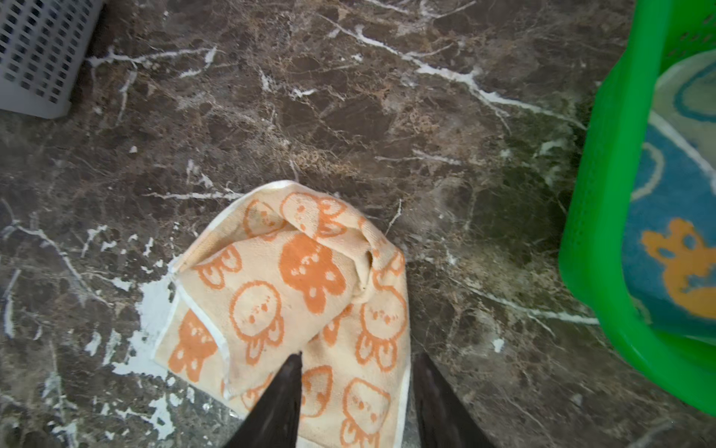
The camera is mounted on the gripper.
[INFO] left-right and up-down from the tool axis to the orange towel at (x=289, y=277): 6 centimetres to the left, 5 centimetres down
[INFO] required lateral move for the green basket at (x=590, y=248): Right
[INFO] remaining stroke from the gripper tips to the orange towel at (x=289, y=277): 12 centimetres
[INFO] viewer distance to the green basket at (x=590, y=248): 13 centimetres
